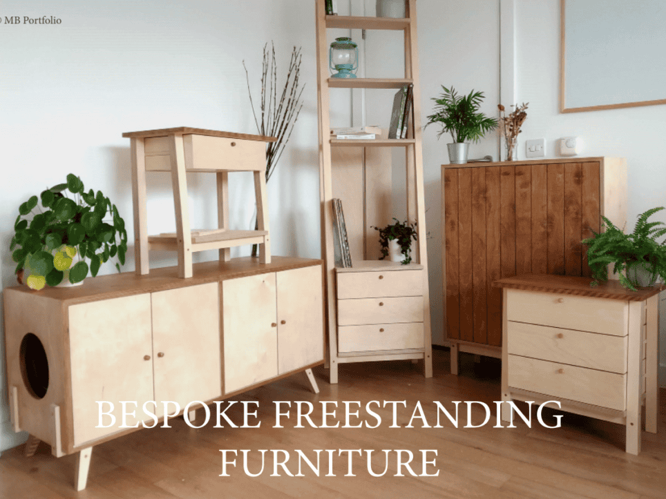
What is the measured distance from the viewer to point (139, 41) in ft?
9.29

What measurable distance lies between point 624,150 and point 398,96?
1223 mm

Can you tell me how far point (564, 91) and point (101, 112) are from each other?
242 centimetres

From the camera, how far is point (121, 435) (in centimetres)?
217

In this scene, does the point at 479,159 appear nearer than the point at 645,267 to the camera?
No

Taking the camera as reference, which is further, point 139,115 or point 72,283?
point 139,115

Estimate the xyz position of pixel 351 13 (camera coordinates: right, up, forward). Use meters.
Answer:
(0.13, 1.63, 4.06)

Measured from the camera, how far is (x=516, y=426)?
2.63 m

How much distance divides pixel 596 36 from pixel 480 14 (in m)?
0.75

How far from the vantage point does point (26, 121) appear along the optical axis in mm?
2416

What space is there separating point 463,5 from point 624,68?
1090mm

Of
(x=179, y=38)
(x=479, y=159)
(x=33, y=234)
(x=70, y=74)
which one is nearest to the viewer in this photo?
(x=33, y=234)

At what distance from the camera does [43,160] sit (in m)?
2.46

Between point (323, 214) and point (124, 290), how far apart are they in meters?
1.33

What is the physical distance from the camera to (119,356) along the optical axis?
84.4 inches

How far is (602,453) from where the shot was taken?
7.69 feet

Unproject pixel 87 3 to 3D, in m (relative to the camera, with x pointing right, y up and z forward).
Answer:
(-1.09, 1.09, 2.61)

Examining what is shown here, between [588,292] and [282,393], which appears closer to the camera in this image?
[588,292]

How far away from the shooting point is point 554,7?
329cm

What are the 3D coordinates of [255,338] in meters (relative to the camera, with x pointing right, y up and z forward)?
(-0.35, -0.41, 2.69)

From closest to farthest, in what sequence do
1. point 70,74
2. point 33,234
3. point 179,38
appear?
1. point 33,234
2. point 70,74
3. point 179,38

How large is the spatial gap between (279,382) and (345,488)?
1.29 meters

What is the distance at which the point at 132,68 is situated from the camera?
110 inches
